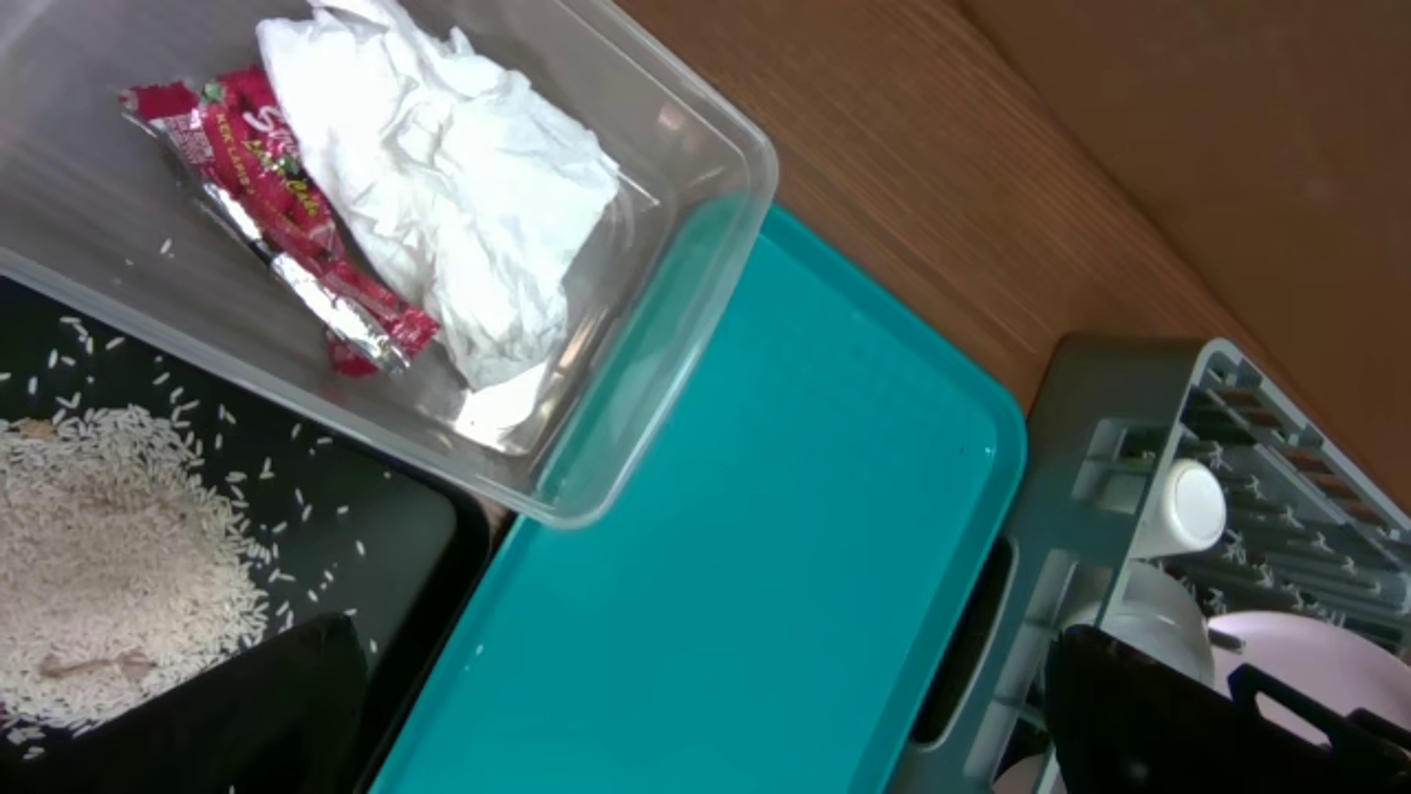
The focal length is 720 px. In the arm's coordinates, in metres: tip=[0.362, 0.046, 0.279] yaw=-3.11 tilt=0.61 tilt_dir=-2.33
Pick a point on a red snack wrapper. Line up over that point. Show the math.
Red snack wrapper: pixel (223, 117)
Where the gripper would land: (462, 459)
Gap right in the image ≈ -0.084 m
Gap up in the image ≈ 0.133 m
Image right, in the arm's axes = (cos(yaw), sin(yaw)) = (cos(-3.11), sin(-3.11)) = (-1.000, -0.032)
Image up, in the arm's axes = (-sin(yaw), cos(yaw)) = (0.032, -1.000)
Move = gap right * image right + gap up * image up = -0.084 * (-1.000, -0.032) + 0.133 * (0.032, -1.000) = (0.088, -0.130) m
Goal = tip + move = (0.362, 0.046) + (0.088, -0.130) = (0.450, -0.084) m
Distance to move = sqrt(0.088^2 + (-0.130)^2) = 0.157 m
Lined up to begin with (within 0.02 m)? 0.157 >= 0.02, so no
